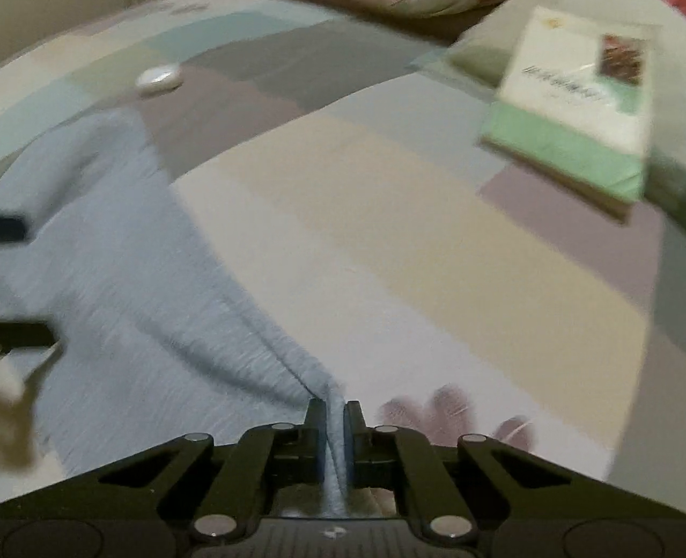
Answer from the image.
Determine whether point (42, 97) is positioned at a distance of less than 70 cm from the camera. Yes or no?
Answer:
Yes.
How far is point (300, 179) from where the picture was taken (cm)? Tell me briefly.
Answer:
Somewhere near 28.6 cm.
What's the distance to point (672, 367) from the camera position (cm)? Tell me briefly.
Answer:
The camera is 21.0 cm from point (672, 367).
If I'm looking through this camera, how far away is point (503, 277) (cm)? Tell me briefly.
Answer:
About 24.4 cm.
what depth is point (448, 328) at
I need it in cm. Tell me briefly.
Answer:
Looks like 21.7 cm.
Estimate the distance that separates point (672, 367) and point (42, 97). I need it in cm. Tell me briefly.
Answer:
Just about 75.0 cm.
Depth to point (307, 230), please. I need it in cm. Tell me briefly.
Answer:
Close to 25.4 cm.
